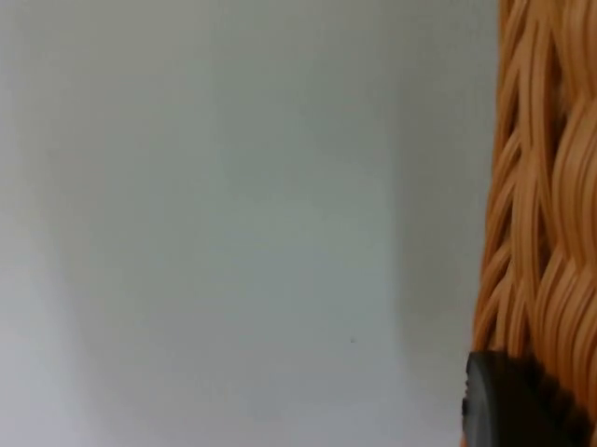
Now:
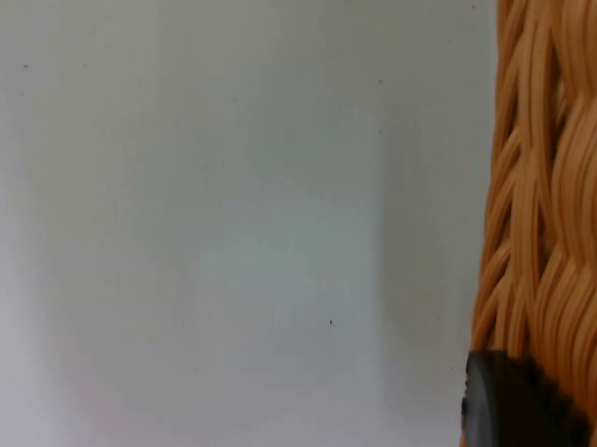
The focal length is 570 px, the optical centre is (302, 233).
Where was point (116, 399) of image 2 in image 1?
[147, 421]
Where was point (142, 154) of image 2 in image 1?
[146, 197]
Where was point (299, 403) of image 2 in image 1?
[322, 412]
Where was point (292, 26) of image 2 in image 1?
[275, 60]
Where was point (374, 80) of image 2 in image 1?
[363, 99]
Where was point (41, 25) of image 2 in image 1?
[42, 94]
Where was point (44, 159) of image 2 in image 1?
[58, 213]
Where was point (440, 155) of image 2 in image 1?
[439, 161]
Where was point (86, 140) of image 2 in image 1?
[94, 191]
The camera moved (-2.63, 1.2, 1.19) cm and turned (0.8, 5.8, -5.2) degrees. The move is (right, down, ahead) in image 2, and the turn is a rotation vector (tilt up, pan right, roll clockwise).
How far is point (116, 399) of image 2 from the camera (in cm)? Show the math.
In image 1: (147, 421)
Lens distortion: small
Corrected for the turn = (147, 421) rotated by (-0.8, -5.8, 5.2) degrees = (65, 419)
Shift in x = 65 - 116 = -51 px
Pixels from centre = 65 - 302 = -237 px
Depth = (focal length * move right - pixels from centre * move ahead) / shift = (570 * (-2.63) - (-237) * 1.19) / (-51) = (-1499.1 - (-282.03)) / (-51) = -1217.07 / (-51) = 23.9 cm
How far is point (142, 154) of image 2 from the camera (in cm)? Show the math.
In image 1: (146, 197)
Lens distortion: small
Corrected for the turn = (146, 197) rotated by (-0.8, -5.8, 5.2) degrees = (86, 187)
Shift in x = 86 - 142 = -56 px
Pixels from centre = 86 - 302 = -216 px
Depth = (focal length * move right - pixels from centre * move ahead) / shift = (570 * (-2.63) - (-216) * 1.19) / (-56) = (-1499.1 - (-257.04)) / (-56) = -1242.06 / (-56) = 22.2 cm
